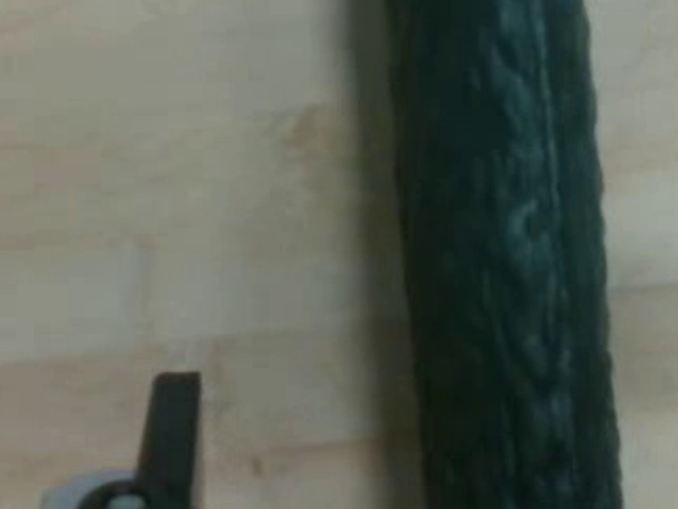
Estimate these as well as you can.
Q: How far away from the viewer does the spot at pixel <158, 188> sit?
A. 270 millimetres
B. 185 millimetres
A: A
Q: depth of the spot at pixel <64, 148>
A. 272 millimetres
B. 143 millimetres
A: A
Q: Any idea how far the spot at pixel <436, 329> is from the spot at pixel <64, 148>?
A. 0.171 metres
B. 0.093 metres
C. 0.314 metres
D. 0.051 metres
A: B
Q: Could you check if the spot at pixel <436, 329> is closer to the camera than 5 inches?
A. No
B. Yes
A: A
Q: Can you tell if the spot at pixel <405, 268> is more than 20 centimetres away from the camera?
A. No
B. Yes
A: B
